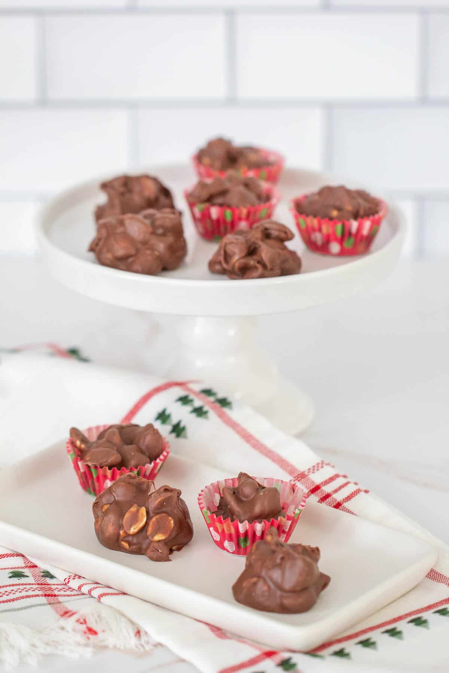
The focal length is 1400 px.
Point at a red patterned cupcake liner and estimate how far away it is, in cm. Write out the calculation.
Pixel: (246, 530)
Edges: (206, 524), (304, 504)
Size in pixels = sqrt((304 - 206)^2 + (524 - 504)^2) = 100 px
Real size ≈ 4.4 cm
Distance = focal length * real size / size in pixels = 1400 * 4.4 / 100 = 61.6 cm
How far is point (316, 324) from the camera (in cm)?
96.3
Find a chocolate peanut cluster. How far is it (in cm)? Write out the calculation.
Pixel: (142, 518)
Edges: (93, 503), (192, 533)
Size in pixels = sqrt((192 - 93)^2 + (533 - 503)^2) = 103 px
Real size ≈ 4.5 cm
Distance = focal length * real size / size in pixels = 1400 * 4.5 / 103 = 61.2 cm
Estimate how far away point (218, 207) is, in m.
0.792
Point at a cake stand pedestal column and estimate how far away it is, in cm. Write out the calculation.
Pixel: (240, 369)
Edges: (179, 322), (309, 422)
Size in pixels = sqrt((309 - 179)^2 + (422 - 322)^2) = 164 px
Real size ≈ 9.5 cm
Distance = focal length * real size / size in pixels = 1400 * 9.5 / 164 = 81.1 cm
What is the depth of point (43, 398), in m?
0.777
